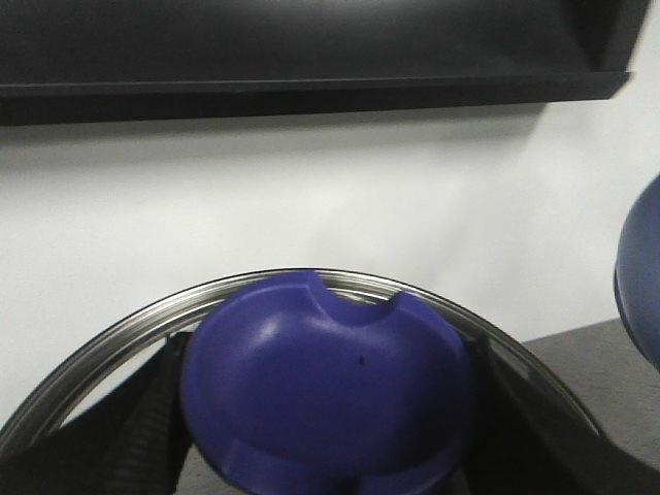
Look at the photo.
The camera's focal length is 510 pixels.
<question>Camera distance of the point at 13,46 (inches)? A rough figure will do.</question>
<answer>10</answer>
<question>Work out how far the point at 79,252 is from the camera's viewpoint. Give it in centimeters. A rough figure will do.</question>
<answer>37</answer>
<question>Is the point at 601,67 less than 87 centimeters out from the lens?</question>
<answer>yep</answer>
